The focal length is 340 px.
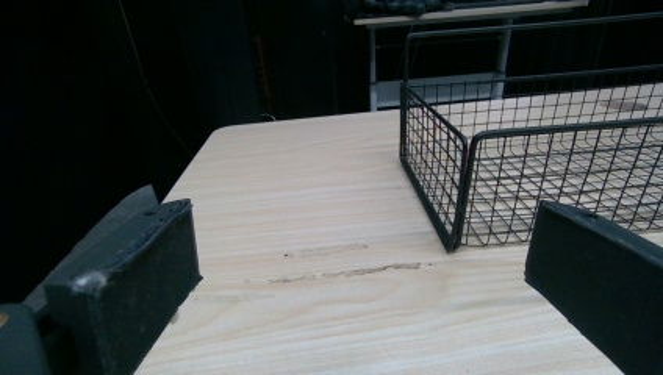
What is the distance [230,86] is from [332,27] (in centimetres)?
60.8

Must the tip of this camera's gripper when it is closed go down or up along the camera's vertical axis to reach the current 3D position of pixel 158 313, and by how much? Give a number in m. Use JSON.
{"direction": "down", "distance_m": 0.019}

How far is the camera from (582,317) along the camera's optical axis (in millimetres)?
68

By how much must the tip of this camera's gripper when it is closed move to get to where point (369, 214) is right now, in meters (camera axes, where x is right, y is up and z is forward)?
(0.020, -0.014, 0.155)

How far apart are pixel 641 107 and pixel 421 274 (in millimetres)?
426

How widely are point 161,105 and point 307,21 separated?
0.758 meters

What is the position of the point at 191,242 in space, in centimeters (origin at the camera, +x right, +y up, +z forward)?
(-3.5, -1.4, 8.3)

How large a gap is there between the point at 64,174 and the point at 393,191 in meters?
1.271

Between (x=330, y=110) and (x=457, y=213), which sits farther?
(x=330, y=110)

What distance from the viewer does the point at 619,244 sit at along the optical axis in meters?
0.060

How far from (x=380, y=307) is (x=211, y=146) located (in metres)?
0.339

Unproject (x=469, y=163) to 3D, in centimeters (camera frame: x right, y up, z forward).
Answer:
(7.6, 1.3, 18.6)

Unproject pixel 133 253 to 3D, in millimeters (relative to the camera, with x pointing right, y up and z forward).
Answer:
(-36, -12, 61)

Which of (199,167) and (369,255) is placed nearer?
(369,255)

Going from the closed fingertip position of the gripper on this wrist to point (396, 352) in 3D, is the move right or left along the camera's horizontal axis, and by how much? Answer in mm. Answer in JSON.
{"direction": "right", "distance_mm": 21}

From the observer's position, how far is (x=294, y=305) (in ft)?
0.631

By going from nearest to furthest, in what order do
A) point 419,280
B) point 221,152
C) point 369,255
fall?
point 419,280 < point 369,255 < point 221,152

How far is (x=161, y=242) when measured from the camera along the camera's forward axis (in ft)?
0.230

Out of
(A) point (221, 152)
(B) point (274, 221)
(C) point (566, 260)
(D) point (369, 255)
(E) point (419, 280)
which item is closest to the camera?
(C) point (566, 260)

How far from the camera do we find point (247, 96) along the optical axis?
1336 mm

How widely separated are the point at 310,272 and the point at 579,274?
0.164 m

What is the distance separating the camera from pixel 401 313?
18.1 cm

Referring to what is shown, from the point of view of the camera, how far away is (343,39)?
1.624 m

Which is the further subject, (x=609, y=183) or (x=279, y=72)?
(x=279, y=72)

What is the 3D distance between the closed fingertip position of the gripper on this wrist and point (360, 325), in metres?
0.090

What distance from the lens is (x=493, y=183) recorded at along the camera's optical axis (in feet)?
0.953

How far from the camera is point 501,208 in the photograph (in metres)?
0.256
